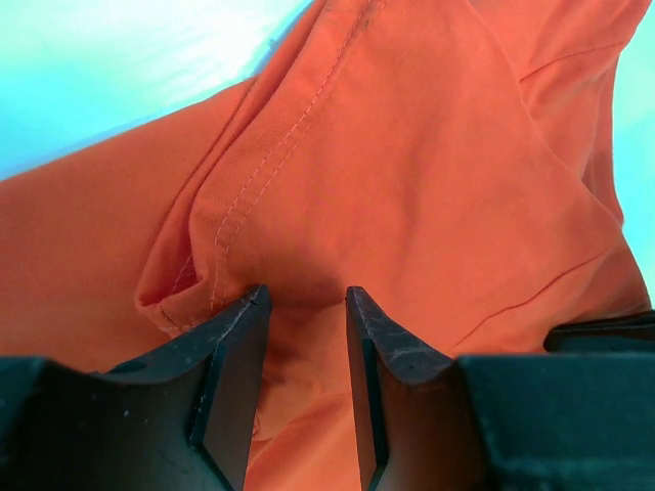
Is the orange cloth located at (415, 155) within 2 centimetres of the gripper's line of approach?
No
